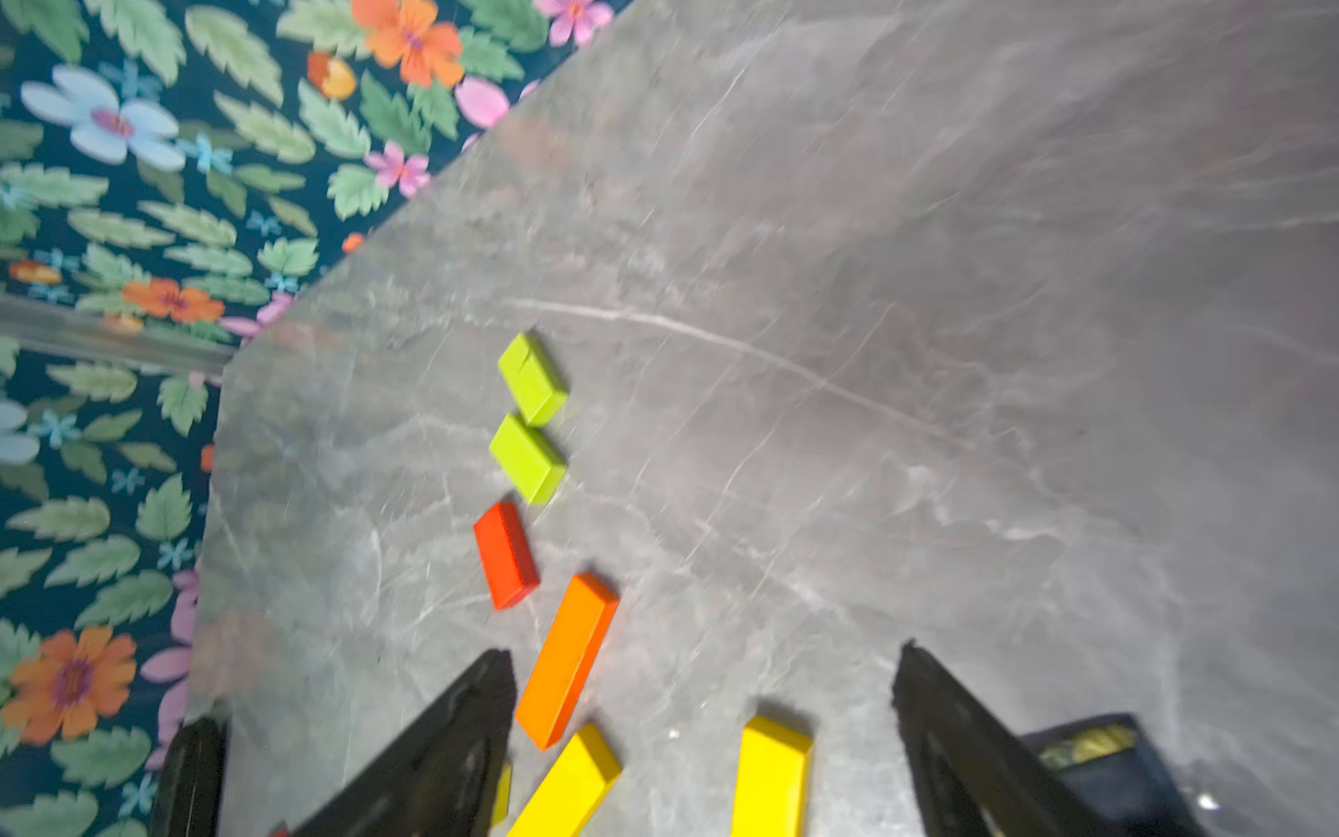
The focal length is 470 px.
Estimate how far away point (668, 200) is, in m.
0.315
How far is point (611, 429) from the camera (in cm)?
30.4
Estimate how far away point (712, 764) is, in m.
0.235
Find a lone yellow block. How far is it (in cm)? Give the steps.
Position in the image: (769, 771)
Edges: (738, 775), (808, 783)
Size in the image = sqrt((808 - 738)^2 + (783 - 775)^2) = 70 px
Actual size: about 3.1 cm
Distance from the camera = focal length * actual size / size in the image = 470 * 3.1 / 70 = 20.8 cm
